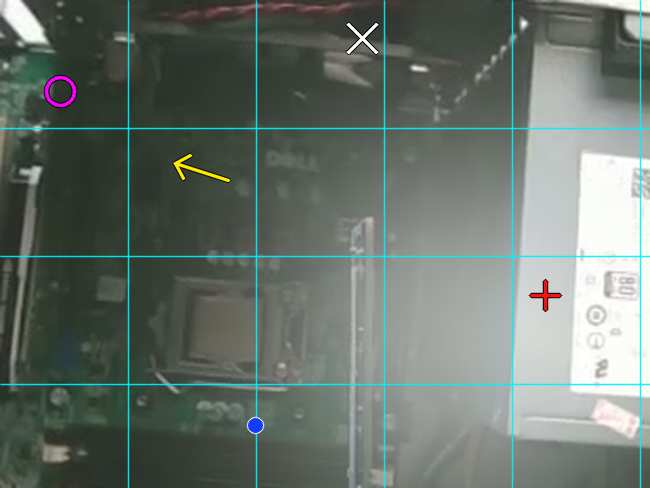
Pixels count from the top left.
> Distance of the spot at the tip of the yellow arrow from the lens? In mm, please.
406
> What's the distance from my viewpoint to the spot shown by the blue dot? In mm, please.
398
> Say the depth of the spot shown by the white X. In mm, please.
277
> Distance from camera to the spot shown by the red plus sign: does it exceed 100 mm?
yes
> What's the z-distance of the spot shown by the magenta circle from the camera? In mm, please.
343
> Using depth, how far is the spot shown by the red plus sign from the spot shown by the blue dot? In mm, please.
179
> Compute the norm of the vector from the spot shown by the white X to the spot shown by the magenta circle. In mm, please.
139
